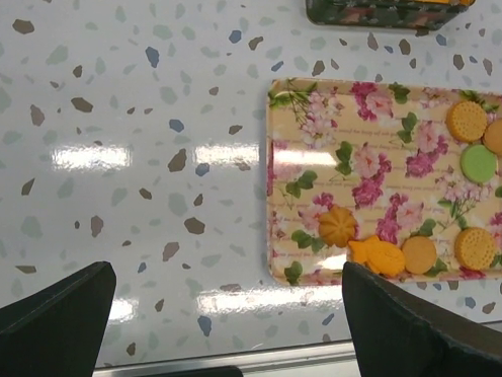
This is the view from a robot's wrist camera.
- From which side should air be blown at the orange cookie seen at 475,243 to move it away from the photo's middle, right or left?
= left
- In the camera view, which side of the orange cookie, left or right, faces toward the gripper?
= left
- On which side should I place a label so it sits over the tray seen at 368,149, left or right?
= right
